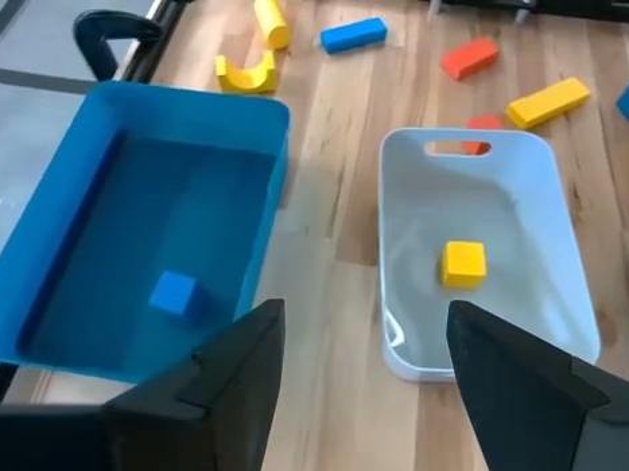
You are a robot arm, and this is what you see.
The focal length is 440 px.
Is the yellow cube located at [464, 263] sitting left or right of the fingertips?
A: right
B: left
A
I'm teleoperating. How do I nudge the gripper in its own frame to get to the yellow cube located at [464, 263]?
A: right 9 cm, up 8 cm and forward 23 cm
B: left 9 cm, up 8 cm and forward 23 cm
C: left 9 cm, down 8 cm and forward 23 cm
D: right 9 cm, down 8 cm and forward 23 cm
D
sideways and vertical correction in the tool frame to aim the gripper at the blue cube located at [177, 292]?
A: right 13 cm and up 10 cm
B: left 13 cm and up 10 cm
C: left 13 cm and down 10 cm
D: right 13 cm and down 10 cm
C
